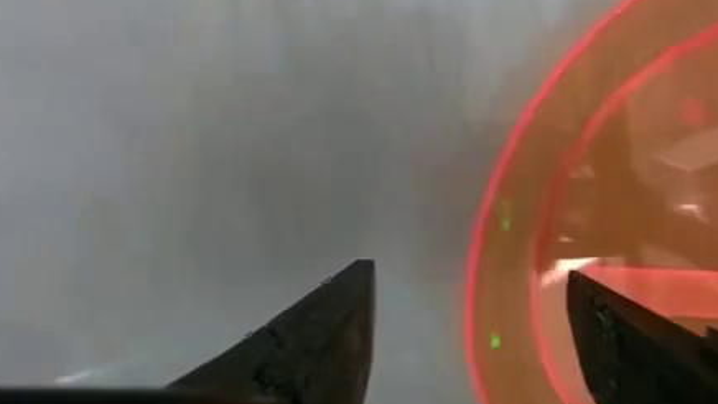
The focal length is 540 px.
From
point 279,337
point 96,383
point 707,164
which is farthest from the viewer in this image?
point 96,383

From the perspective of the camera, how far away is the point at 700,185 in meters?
0.118

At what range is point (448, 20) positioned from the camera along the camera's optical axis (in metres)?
0.118

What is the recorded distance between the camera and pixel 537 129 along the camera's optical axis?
0.121 metres

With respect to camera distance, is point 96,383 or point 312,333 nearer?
point 312,333

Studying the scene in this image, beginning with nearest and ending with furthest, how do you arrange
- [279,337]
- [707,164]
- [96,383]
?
[279,337] < [707,164] < [96,383]

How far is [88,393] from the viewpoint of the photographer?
0.039m

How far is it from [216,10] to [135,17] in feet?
0.059

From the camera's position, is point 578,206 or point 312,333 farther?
point 578,206

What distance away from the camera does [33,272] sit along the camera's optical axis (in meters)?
0.139

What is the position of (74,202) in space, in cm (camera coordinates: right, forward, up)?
(-6.7, 13.4, 0.0)

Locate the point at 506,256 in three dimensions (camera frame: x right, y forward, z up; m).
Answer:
(0.036, 0.129, -0.013)

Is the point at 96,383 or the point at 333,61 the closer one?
the point at 333,61

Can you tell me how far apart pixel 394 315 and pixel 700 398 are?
0.082m

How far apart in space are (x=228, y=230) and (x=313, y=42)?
49mm

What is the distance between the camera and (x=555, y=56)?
0.118 metres

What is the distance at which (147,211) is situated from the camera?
0.133m

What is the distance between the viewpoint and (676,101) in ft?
0.383

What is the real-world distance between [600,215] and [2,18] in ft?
0.467

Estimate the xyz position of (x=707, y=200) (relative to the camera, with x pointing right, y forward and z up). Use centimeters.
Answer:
(8.2, 11.9, 0.0)

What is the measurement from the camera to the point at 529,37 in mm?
117

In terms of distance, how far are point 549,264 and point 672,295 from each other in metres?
0.032

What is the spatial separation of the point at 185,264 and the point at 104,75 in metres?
0.048
